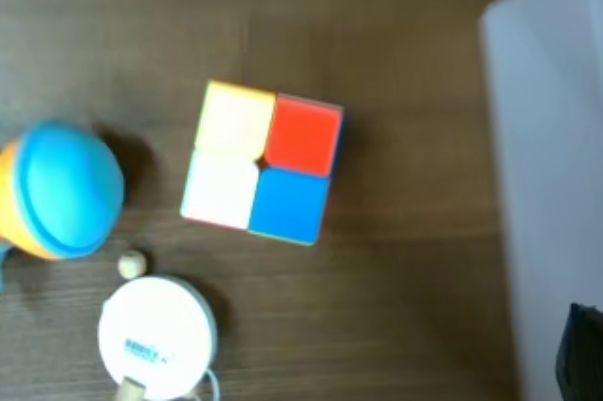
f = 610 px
Question: The coloured cube at <266, 163> within 29 centimetres of the fingers' ends?
Answer: yes

